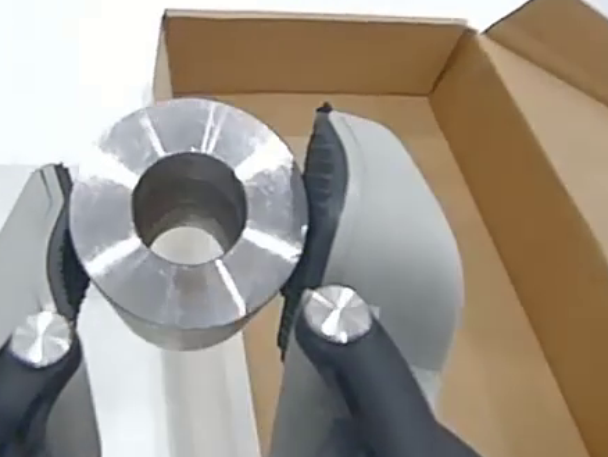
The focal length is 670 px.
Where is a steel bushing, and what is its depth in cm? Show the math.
Position in the image: (179, 297)
Endpoints: (102, 295), (276, 138)
Size in the image = √((276 − 102)² + (295 − 138)²) = 234 px
True size ≈ 4.0 cm
Depth = focal length × true size ÷ size in the image = 670 × 4.0 ÷ 234 = 11.5 cm
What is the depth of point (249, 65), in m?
0.444
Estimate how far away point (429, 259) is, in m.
0.102
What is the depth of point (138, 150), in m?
0.116
